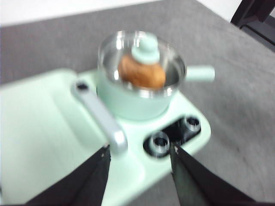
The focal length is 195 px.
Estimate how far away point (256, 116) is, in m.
0.523
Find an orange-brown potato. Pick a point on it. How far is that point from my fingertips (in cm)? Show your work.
Where the fingertips would meet: at (142, 149), depth: about 12.3 cm
Orange-brown potato: at (141, 71), depth: about 33.1 cm
Ahead = object depth - fingertip depth = 33.1 - 12.3 = 20.8 cm
Right of the fingertips: about 0.1 cm
Down from the fingertips: about -8.3 cm
Total distance = sqrt(ahead^2 + right^2 + down^2) = sqrt(20.8^2 + 0.1^2 + (-8.3)^2) = 22.4 cm
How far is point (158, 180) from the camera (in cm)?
36.0
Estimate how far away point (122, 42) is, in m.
0.382
